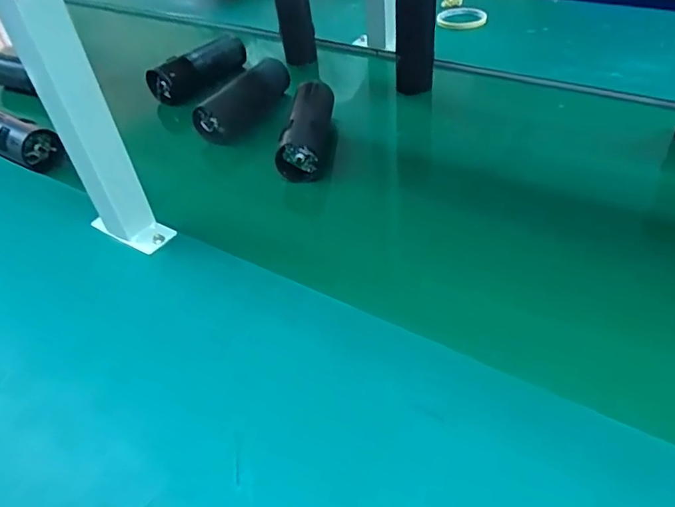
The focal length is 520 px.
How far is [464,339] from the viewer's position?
91.4 centimetres

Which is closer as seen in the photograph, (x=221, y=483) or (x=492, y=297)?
(x=221, y=483)

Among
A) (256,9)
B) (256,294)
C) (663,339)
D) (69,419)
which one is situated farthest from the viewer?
(256,9)

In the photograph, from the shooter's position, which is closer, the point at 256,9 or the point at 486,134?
the point at 486,134

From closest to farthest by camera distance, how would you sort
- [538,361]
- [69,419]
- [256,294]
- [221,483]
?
[221,483]
[69,419]
[256,294]
[538,361]

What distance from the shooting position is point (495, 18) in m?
0.932

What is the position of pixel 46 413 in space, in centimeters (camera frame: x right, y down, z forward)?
(-22.9, 12.6, 41.9)

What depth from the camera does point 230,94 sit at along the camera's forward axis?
702 mm

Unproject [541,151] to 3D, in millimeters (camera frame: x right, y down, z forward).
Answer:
(304, -152, 770)

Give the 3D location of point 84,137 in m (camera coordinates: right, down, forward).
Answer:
(-0.228, -0.104, 0.479)

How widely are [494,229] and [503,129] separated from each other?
171 millimetres

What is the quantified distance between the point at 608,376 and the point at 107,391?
0.715 metres

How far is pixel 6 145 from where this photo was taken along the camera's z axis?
67.1 centimetres

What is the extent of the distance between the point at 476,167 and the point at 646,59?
28.5 centimetres

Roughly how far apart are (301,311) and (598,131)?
1.647 ft

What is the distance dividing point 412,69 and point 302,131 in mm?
232

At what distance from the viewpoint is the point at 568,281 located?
32.48 inches

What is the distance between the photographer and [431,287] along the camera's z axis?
3.033 feet

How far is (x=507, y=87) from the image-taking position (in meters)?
0.740

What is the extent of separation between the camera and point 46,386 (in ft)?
1.425

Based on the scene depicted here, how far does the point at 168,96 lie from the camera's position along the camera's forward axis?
0.790 metres

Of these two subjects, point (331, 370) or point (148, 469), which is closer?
point (148, 469)

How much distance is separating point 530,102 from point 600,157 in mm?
124
